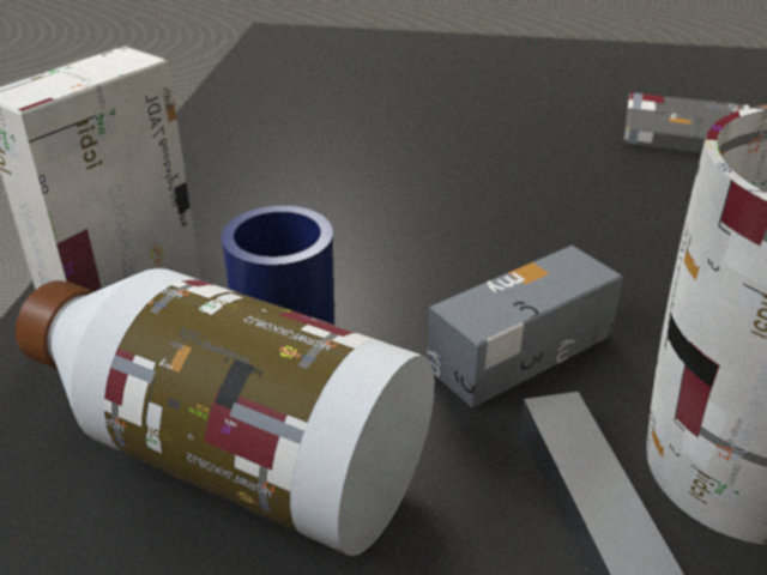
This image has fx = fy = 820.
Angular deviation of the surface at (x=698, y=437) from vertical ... 4°
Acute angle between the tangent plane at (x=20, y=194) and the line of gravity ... 0°
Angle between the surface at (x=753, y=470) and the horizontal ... 85°
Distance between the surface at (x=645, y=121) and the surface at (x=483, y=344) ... 0.262 meters
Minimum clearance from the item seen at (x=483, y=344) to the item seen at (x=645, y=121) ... 0.171 meters
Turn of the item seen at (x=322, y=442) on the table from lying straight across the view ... 28°
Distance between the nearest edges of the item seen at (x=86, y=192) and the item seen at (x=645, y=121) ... 0.266 meters
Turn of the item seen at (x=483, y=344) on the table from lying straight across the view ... 35°
